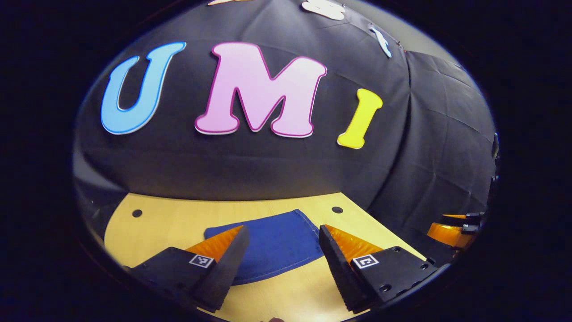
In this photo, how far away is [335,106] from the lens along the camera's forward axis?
415 mm

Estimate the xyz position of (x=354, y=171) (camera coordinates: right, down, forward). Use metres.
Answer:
(0.329, 0.040, 0.622)

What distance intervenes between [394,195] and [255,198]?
77.1 cm

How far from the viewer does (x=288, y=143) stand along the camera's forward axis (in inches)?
16.71

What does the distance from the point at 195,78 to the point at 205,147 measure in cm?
21.0

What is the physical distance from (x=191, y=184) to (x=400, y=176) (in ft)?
3.29

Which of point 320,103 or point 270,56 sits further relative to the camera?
point 320,103

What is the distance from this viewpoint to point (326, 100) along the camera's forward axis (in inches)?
15.50

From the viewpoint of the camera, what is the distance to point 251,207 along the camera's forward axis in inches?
20.21

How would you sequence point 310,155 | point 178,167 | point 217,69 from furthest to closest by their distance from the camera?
point 310,155 > point 178,167 > point 217,69

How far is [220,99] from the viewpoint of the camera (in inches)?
11.01

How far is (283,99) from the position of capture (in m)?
0.34

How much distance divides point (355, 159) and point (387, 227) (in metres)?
0.61

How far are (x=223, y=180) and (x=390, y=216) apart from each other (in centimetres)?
93.3

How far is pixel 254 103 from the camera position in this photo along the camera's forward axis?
0.31 m

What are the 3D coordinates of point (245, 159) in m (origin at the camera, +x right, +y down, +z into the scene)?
(-0.117, -0.013, 0.410)

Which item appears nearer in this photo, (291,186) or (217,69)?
(217,69)

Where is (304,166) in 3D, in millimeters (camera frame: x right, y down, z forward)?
(69, 12, 505)

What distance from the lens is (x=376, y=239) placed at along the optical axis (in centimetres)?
41.9

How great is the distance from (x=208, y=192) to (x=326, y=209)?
0.49 metres

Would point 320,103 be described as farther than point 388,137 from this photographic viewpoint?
No

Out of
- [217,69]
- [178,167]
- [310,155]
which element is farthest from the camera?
[310,155]

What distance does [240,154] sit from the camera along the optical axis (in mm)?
395
